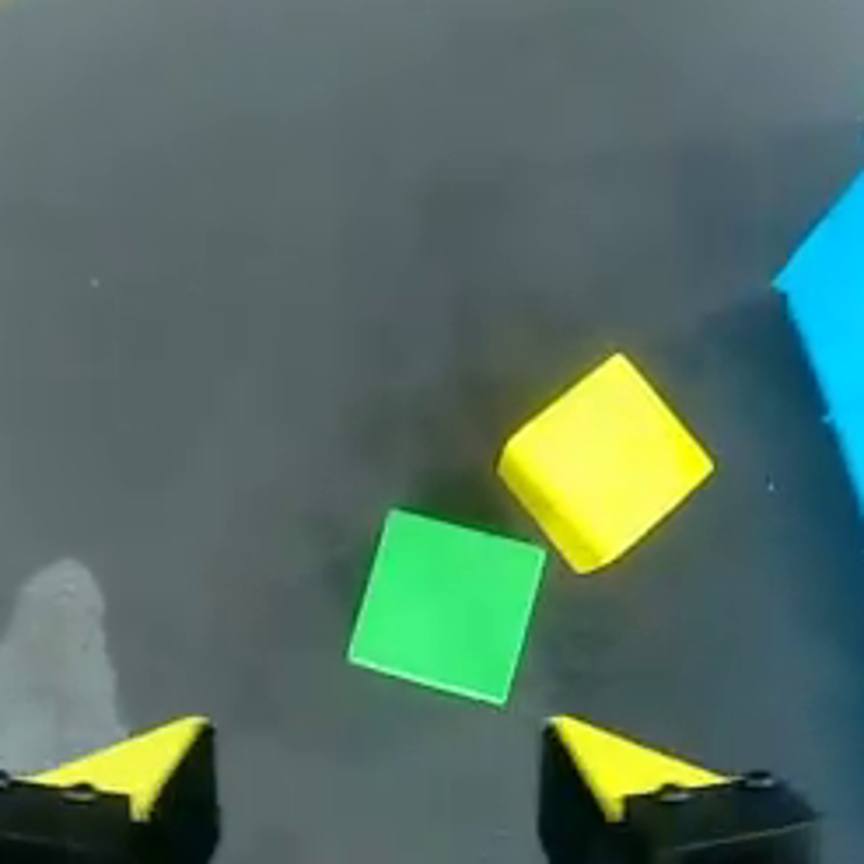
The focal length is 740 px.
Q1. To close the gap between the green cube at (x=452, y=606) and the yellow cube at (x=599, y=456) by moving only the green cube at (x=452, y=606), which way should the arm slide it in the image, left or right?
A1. Right.

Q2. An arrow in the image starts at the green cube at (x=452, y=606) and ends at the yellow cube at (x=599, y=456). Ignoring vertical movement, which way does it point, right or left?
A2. Right.

